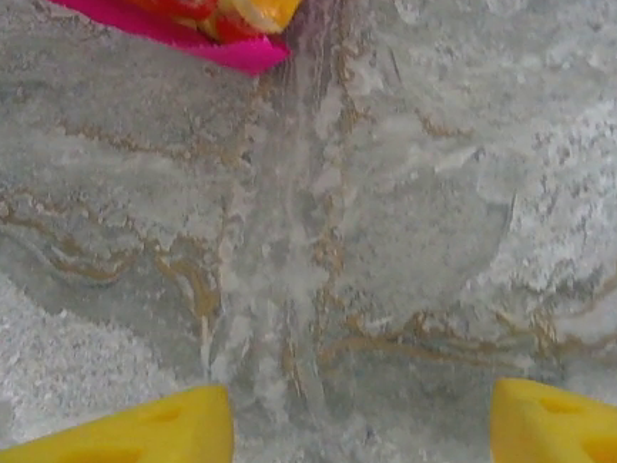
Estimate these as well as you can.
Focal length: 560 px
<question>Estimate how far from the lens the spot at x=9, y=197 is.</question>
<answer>Roughly 22.6 centimeters.</answer>
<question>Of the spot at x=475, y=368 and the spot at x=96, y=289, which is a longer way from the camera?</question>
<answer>The spot at x=96, y=289.</answer>
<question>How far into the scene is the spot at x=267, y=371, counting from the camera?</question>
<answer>Roughly 19.7 centimeters.</answer>
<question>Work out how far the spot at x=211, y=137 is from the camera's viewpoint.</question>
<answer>Roughly 19.8 centimeters.</answer>
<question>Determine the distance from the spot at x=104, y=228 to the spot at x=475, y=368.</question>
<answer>Roughly 14.1 centimeters.</answer>
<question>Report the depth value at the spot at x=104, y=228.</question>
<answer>Roughly 21.3 centimeters.</answer>
